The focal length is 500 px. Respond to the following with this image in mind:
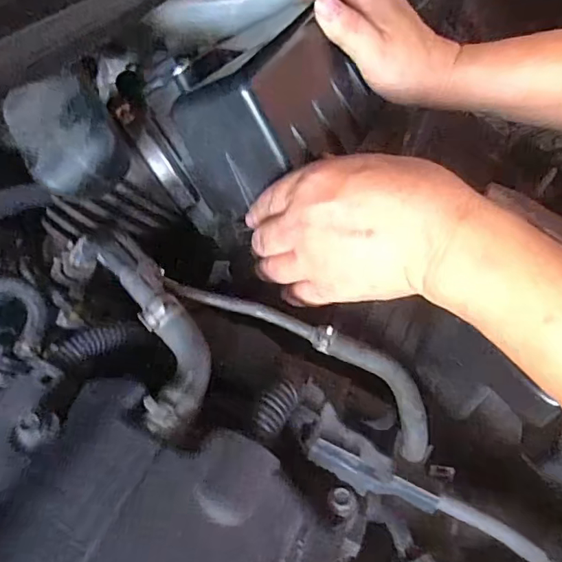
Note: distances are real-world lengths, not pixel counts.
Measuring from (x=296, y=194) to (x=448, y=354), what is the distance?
13.2 centimetres

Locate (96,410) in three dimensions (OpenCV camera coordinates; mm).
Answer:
(-90, 63, 246)

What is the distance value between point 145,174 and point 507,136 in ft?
0.962

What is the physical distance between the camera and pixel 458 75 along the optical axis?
357 mm

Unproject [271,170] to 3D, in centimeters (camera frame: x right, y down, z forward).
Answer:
(-0.6, -7.2, 32.8)

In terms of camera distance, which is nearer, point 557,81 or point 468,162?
point 557,81

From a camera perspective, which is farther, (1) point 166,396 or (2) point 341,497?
(2) point 341,497

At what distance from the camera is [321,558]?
0.855ft

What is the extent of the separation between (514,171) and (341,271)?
0.224 meters

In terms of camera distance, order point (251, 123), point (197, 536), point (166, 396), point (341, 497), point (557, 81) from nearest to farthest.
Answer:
point (197, 536) → point (166, 396) → point (341, 497) → point (251, 123) → point (557, 81)

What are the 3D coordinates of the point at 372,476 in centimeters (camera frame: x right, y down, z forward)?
(4.9, 10.5, 27.2)

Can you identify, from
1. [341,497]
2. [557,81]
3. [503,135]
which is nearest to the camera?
[341,497]

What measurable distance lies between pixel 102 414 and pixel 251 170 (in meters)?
0.178

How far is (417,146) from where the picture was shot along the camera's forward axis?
43.7 cm

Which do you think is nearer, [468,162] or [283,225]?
[283,225]

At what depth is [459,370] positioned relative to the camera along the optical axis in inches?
11.69

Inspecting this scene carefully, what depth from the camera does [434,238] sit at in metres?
0.245

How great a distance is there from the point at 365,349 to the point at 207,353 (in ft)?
0.291

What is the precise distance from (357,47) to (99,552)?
33.4 cm

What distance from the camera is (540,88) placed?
353 millimetres

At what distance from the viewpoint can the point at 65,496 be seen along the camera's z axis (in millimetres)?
216

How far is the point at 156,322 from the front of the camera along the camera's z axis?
27.1cm

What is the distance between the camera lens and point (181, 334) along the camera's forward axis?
0.269 m
